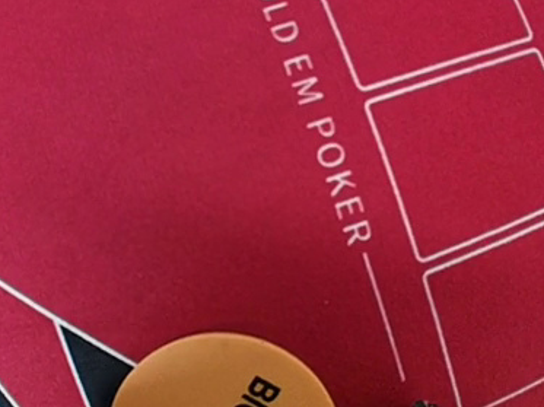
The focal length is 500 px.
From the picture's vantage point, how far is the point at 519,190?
0.099 metres

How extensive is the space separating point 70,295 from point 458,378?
85 millimetres

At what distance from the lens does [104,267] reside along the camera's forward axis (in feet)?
0.325

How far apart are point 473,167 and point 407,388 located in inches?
1.92

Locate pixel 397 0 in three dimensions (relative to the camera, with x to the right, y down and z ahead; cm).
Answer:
(2.8, -4.4, 10.1)

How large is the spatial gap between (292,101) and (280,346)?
0.163 feet

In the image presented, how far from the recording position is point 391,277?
99 mm

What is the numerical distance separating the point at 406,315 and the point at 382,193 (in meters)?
0.026

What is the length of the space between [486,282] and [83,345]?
0.284 ft

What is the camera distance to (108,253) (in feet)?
0.325

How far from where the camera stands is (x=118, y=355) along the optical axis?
9.8 cm

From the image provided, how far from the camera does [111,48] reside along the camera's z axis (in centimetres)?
10.0

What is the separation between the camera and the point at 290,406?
0.306 ft

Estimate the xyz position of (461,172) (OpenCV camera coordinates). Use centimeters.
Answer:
(4.0, -0.6, 10.0)

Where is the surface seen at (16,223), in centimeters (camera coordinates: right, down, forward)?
(-5.6, 0.5, 9.9)

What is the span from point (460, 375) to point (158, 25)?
0.100 metres

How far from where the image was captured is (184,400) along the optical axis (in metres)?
0.093

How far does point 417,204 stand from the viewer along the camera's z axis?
99mm
